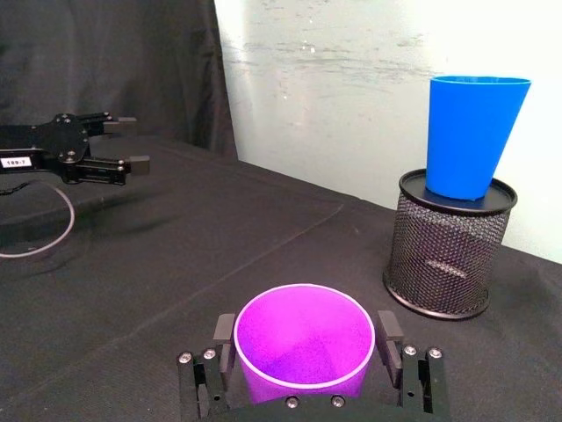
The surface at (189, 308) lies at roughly 28.9cm from the camera.
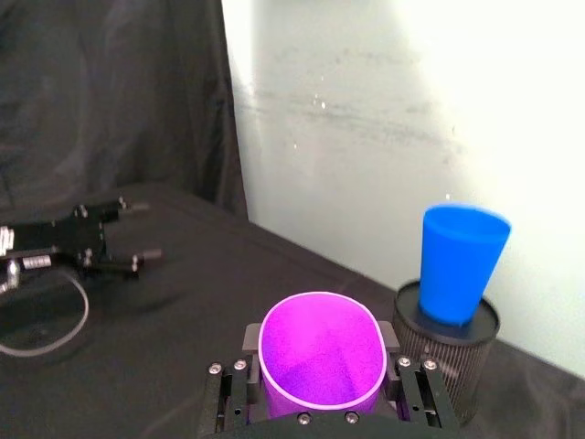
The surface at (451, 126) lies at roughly 66.3cm from the camera.
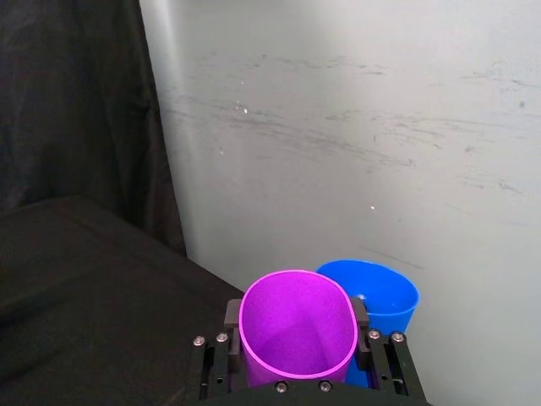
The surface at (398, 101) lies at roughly 53.6cm from the camera.
